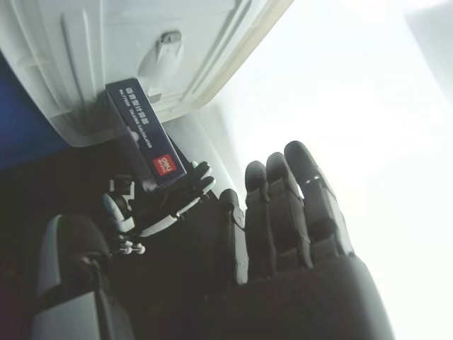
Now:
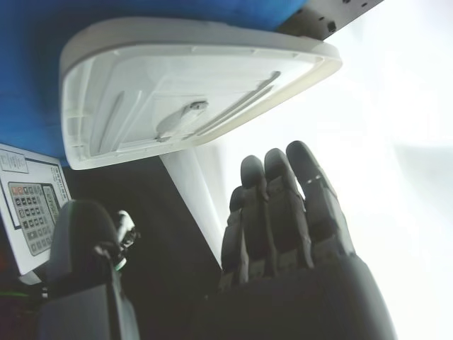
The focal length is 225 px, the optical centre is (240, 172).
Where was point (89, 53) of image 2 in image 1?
out of view
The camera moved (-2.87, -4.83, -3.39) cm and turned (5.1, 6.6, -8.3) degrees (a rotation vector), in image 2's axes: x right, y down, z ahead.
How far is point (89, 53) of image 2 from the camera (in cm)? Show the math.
Same point in image 1: out of view, so can't triangulate
Depth by eye ≈ 10.9 cm
